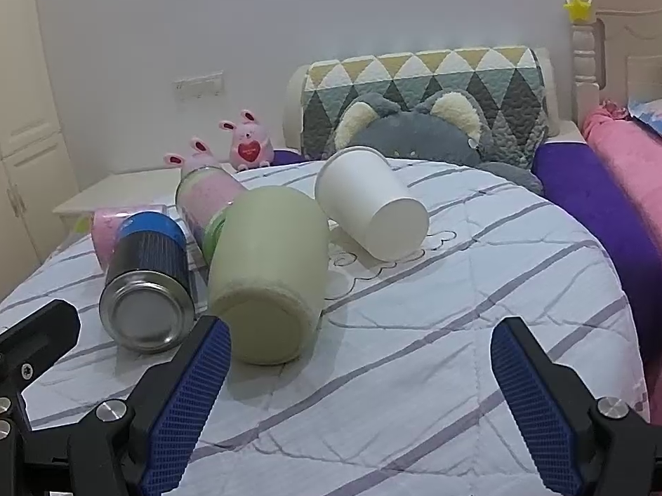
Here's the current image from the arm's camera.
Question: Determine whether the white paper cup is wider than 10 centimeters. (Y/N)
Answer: N.

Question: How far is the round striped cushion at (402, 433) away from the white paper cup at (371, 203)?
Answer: Roughly 16.8 centimeters.

